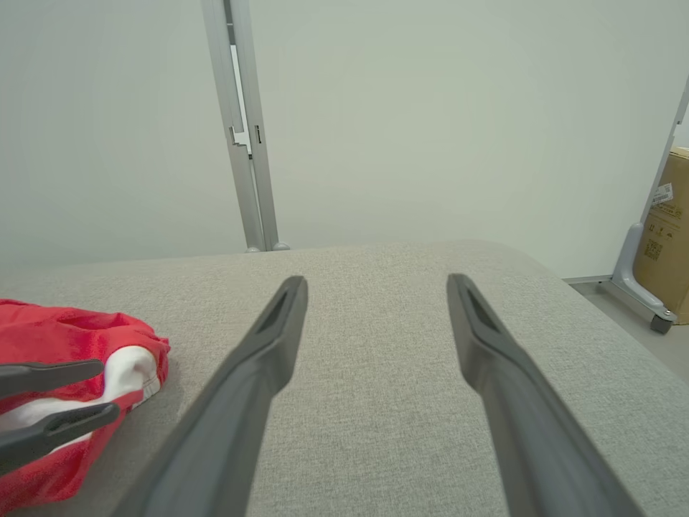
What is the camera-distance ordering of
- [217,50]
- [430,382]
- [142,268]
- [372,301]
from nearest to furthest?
[430,382] → [372,301] → [142,268] → [217,50]

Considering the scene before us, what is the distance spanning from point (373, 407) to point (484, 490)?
0.084 meters

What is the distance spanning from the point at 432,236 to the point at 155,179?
576 millimetres

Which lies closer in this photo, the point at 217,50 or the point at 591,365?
the point at 591,365

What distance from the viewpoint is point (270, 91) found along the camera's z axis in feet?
2.081

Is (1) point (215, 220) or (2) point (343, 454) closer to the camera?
(2) point (343, 454)

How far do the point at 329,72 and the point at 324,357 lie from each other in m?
0.535

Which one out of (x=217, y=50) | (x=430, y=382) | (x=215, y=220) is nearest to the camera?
(x=430, y=382)

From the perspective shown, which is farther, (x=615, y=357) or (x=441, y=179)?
(x=441, y=179)

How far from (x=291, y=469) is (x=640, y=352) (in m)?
0.315

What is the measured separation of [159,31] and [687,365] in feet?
4.081

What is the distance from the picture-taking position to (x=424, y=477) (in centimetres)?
20.8

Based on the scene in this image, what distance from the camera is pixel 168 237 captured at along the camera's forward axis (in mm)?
723

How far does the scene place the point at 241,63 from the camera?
2.000ft

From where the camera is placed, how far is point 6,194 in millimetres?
645

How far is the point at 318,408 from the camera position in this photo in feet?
0.813

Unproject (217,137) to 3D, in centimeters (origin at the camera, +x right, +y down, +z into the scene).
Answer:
(-23.0, -22.1, 65.0)

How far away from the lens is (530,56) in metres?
0.628

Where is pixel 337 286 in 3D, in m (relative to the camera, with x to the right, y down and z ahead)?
(-0.007, 0.031, 0.385)

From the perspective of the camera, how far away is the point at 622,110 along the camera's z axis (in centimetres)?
69.2

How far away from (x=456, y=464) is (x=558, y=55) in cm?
74.1

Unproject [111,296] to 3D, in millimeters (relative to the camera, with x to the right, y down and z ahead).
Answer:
(-242, 40, 377)

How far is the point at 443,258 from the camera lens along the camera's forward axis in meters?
0.452
